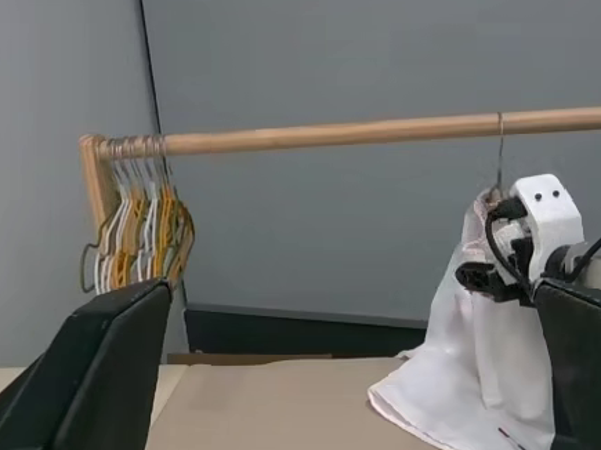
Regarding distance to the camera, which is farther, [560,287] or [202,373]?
[202,373]

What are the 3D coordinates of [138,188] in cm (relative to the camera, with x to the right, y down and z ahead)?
(-22.5, -5.0, 76.3)

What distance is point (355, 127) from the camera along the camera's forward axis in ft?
2.31

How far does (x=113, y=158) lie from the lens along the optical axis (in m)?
0.74

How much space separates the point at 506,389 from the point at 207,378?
0.38 metres

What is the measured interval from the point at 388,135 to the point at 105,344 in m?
0.65

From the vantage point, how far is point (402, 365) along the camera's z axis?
0.67 m

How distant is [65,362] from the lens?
0.223 feet

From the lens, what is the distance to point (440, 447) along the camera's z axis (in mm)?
538

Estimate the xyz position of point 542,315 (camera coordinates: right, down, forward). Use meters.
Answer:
(0.047, 0.018, 0.106)

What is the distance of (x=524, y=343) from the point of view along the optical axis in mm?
558

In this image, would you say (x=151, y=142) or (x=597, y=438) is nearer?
(x=597, y=438)

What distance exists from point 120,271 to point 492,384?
0.46 meters

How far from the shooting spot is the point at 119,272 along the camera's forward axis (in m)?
0.67

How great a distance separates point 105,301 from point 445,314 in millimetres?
618

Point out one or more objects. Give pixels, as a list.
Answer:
- wire hanger (500, 148)

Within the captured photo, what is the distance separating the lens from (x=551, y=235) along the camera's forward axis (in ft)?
1.38
